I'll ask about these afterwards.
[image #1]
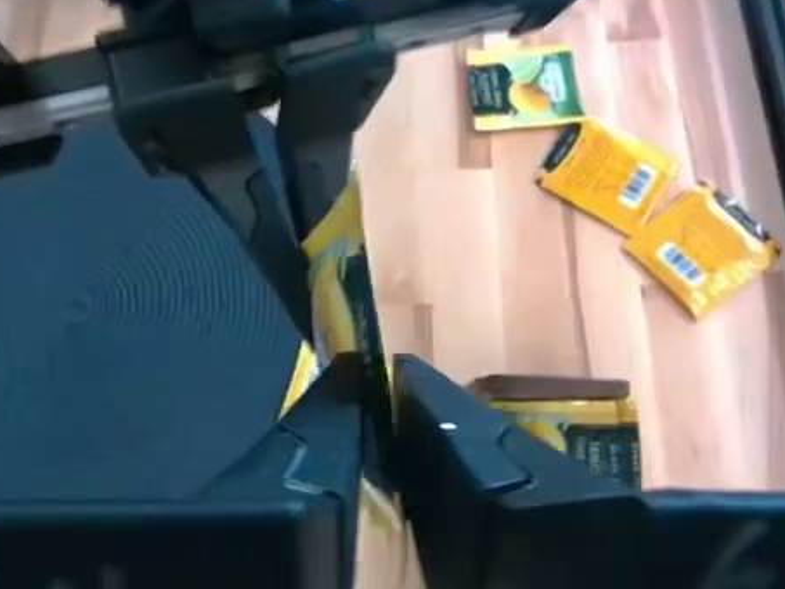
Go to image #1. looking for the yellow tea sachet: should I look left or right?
right
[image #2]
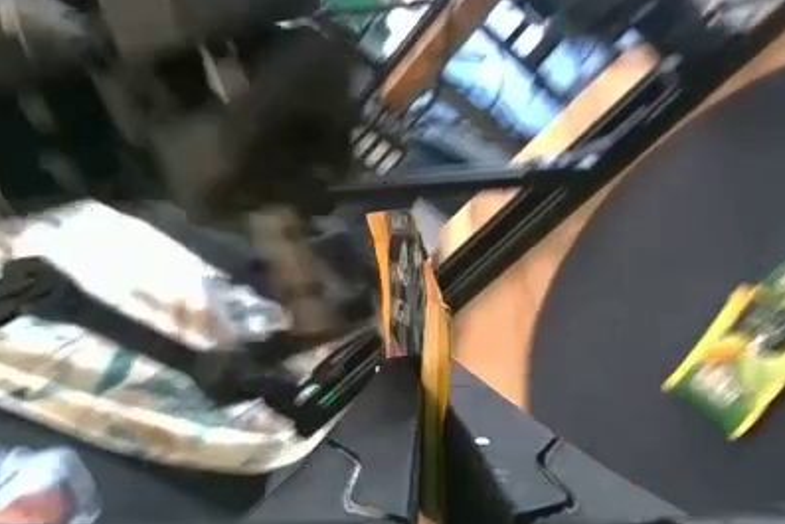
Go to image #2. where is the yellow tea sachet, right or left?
right
